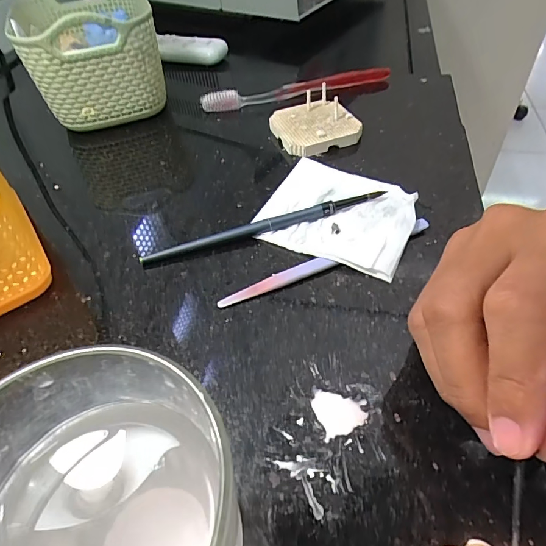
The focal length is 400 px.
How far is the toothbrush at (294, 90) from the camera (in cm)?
38.5
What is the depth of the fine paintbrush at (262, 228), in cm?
26.0
